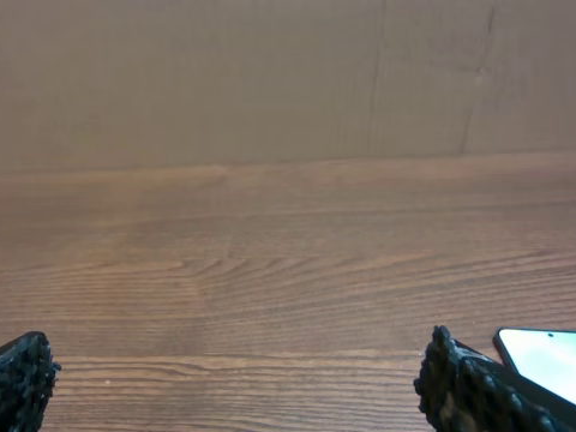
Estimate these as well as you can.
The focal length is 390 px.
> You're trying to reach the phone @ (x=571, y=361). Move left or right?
right
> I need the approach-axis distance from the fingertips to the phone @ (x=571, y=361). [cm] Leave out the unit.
12.5
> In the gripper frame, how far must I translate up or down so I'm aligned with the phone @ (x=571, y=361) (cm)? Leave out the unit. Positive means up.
-13.4
